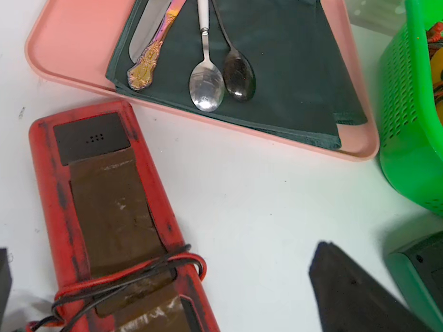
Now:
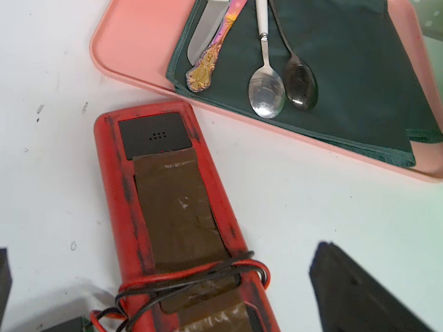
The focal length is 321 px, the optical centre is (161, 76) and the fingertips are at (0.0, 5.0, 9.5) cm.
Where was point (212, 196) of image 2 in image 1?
[150, 195]
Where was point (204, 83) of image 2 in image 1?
[145, 81]
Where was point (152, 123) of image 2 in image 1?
[89, 126]
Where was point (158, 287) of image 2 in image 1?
[94, 292]
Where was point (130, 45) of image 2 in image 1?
[69, 44]
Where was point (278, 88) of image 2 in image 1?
[218, 81]
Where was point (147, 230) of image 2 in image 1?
[82, 235]
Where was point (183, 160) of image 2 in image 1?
[121, 161]
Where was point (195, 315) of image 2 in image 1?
[130, 314]
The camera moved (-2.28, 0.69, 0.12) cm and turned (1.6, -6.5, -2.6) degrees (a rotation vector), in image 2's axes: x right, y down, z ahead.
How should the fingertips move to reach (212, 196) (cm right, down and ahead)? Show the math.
Match in image 1: (150, 195)
Lens distortion: small
Without the rotation = (150, 195) rotated by (-1.6, 6.5, 2.6) degrees = (181, 206)
Parallax in x = 181 - 212 = -31 px
Pixels from centre = 181 - 161 = 20 px
Depth = (focal length × move right - pixels from centre × move ahead) / parallax = (321 × (-2.28) - 20 × 0.12) / (-31) = (-731.88 - 2.4) / (-31) = -734.28 / (-31) = 23.7 cm
Right of the camera ≈ 3.7 cm
Down from the camera ≈ 8.3 cm
From the fingertips = (right, down, depth) - fingertips = (3.7, 8.3, 23.7) - (0.0, 5.0, 9.5) = (3.7, 3.3, 14.2) cm
Between the fingers? no
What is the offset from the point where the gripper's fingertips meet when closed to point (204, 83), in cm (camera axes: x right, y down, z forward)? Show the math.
Match in image 1: (145, 81)
Lens distortion: small
Without the rotation = (145, 81) rotated by (-1.6, 6.5, 2.6) degrees = (181, 90)
Parallax in x = 181 - 204 = -23 px
Pixels from centre = 181 - 161 = 20 px
Depth = (focal length × move right - pixels from centre × move ahead) / parallax = (321 × (-2.28) - 20 × 0.12) / (-23) = (-731.88 - 2.4) / (-23) = -734.28 / (-23) = 31.9 cm
Right of the camera = (x - centre x) × depth / focal length = (204 - 161) × 31.9 / 321 = 4.3 cm
Down from the camera = (y - centre y) × depth / focal length = (83 - 76) × 31.9 / 321 = 0.7 cm
From the fingertips = (right, down, depth) - fingertips = (4.3, 0.7, 31.9) - (0.0, 5.0, 9.5) = (4.3, -4.3, 22.4) cm
Between the fingers? no
